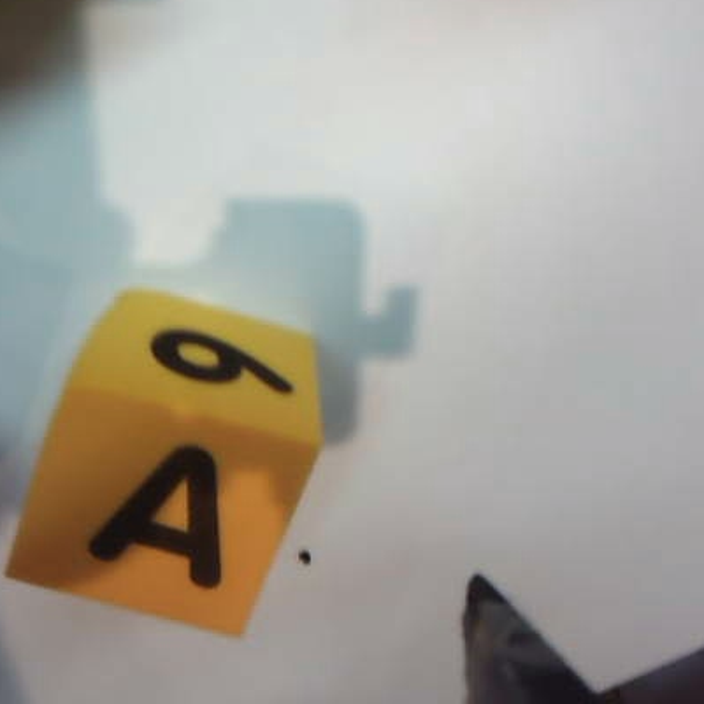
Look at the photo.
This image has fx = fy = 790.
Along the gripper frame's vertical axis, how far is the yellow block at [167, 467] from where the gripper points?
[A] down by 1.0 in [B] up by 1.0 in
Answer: A
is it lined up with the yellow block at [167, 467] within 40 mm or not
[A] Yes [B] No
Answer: A
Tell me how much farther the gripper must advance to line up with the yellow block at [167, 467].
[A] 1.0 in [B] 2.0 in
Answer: B
